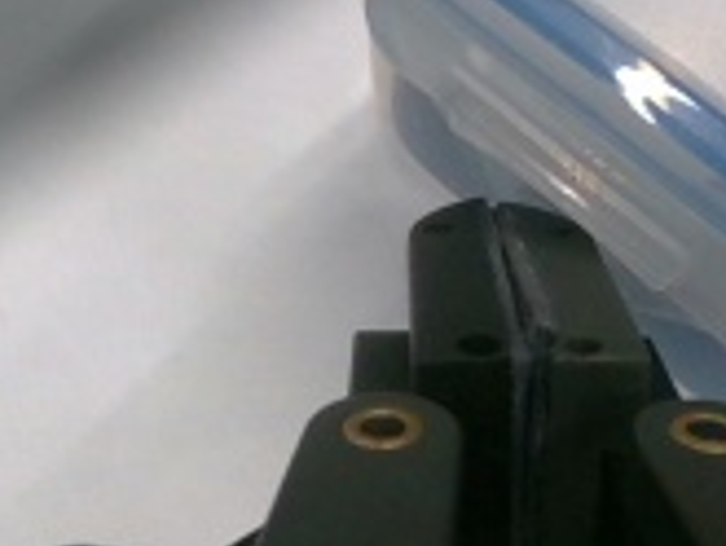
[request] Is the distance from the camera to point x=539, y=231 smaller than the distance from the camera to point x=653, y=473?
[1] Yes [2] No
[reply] 2
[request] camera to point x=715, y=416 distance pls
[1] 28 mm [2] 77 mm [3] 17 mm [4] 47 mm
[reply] 2
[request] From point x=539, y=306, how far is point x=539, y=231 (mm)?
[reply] 17 mm.
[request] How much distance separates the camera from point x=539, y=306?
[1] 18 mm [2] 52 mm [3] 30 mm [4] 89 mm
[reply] 4
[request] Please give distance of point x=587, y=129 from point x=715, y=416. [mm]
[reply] 31 mm.
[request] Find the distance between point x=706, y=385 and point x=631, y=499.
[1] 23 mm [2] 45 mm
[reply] 2
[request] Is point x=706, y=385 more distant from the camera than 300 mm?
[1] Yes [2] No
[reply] 2
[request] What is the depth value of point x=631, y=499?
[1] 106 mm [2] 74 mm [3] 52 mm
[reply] 2
